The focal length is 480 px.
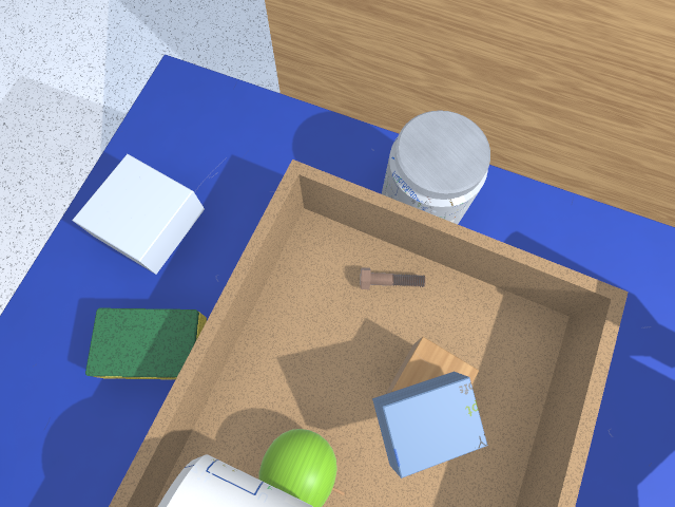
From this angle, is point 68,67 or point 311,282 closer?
point 311,282

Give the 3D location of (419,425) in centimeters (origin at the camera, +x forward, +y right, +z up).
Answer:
(33.8, 5.8, -12.2)

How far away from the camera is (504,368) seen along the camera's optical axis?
436mm

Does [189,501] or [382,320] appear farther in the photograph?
[382,320]

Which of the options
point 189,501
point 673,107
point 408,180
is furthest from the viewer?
point 673,107

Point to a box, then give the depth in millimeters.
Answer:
(140, 213), 440 millimeters

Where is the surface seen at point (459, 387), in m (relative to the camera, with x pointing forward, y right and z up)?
(0.347, 0.089, -0.097)

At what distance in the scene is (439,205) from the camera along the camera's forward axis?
0.394 meters

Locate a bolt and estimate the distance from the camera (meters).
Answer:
(389,279), 0.447 meters

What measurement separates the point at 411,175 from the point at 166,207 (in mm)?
227

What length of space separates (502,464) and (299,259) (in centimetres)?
25.8

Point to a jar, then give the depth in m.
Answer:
(438, 164), 0.385 m

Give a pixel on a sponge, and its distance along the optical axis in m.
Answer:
[142, 342], 0.411 m

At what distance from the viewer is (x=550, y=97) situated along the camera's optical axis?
2.400 ft

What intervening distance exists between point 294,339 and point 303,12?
0.566 meters

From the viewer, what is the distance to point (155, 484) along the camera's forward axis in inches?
14.88

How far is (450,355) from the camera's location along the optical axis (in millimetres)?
388

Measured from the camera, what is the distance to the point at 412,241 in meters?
0.446

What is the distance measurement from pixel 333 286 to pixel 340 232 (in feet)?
0.183

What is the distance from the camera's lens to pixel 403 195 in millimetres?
406

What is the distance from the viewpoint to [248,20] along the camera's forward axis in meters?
1.393
